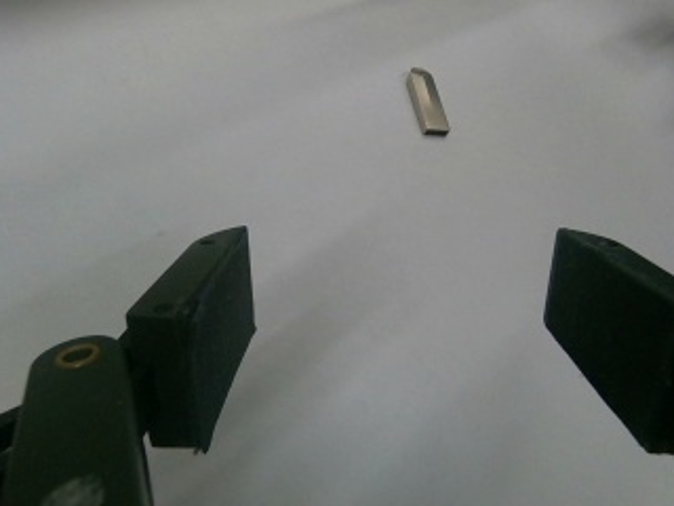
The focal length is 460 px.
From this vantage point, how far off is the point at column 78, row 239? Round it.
14 centimeters
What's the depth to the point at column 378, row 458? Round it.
14 centimeters
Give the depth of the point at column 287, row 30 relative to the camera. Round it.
21 centimeters
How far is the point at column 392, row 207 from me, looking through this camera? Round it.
18 centimeters
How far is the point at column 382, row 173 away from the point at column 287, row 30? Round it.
9 centimeters
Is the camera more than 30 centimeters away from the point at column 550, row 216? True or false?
false
